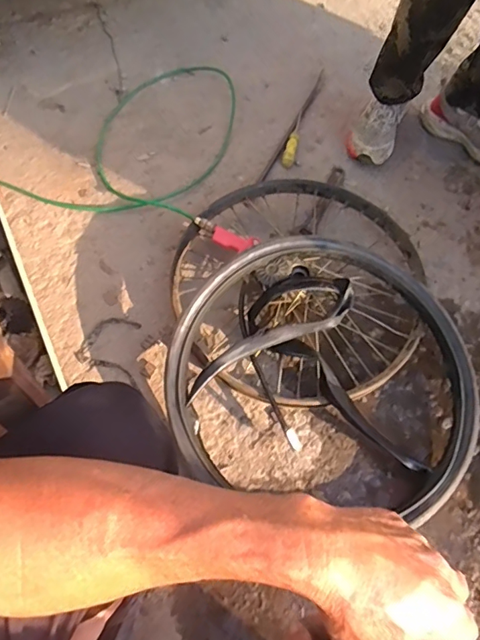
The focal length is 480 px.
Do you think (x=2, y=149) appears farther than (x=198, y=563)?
Yes

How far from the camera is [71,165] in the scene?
4.026 ft

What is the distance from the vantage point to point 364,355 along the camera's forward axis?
97.4 cm

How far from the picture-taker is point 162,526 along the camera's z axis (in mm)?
285

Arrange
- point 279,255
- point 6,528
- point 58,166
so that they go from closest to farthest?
point 6,528 < point 279,255 < point 58,166

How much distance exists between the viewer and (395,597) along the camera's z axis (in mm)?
284

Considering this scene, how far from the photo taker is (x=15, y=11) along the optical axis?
1594mm

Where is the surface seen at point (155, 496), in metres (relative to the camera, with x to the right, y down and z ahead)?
(-0.052, 0.109, 0.298)

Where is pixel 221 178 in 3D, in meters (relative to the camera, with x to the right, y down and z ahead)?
(-0.046, -0.355, 1.209)

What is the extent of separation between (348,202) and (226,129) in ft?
1.370

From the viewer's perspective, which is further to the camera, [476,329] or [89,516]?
[476,329]

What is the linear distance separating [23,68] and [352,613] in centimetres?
161.9

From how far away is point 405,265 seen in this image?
3.440 feet

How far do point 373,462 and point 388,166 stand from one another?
0.768m

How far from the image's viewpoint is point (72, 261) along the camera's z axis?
1.079 m

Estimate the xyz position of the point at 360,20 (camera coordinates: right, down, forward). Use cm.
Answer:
(40.7, -101.3, 163.5)

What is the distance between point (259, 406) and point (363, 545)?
2.054ft

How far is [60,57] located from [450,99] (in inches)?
44.64

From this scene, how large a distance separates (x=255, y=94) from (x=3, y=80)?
2.380ft

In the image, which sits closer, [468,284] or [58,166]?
[468,284]

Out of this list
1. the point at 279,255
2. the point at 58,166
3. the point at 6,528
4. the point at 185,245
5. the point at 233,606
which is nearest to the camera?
the point at 6,528

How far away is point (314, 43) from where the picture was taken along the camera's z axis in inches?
61.66

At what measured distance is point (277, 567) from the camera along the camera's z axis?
0.909 ft
